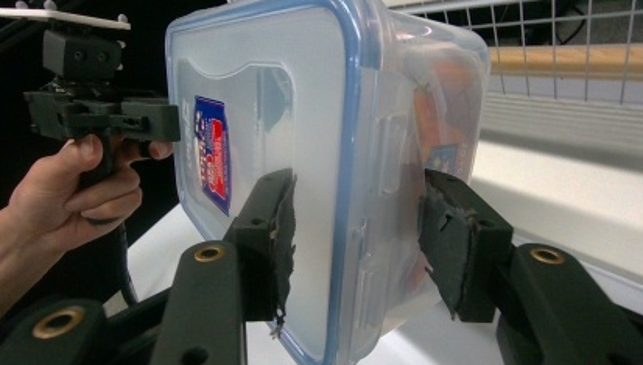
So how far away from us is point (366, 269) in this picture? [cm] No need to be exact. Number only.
9
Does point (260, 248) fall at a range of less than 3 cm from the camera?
No.
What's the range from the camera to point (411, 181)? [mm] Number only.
98
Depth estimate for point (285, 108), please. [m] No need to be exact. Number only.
0.10
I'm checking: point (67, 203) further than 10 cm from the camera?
Yes.
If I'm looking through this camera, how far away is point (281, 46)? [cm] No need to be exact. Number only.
10
